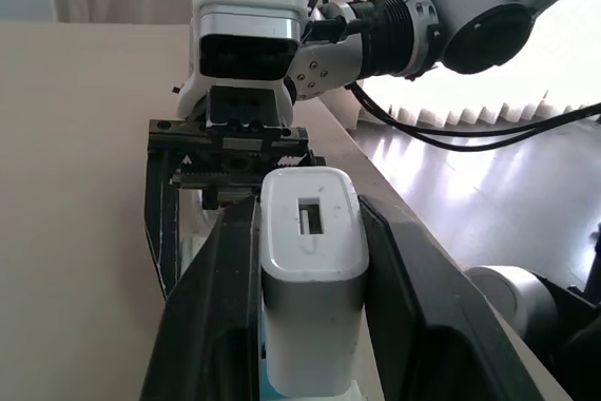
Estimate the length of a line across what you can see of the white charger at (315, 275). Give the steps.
Actual size ≈ 5.8 cm
Edges: (309, 167), (322, 396)
Apparent size = √((322 − 309)² + (396 − 167)²) = 229 px
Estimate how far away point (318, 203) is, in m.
0.10
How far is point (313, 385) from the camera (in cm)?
10.2
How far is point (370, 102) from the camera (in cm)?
35.3
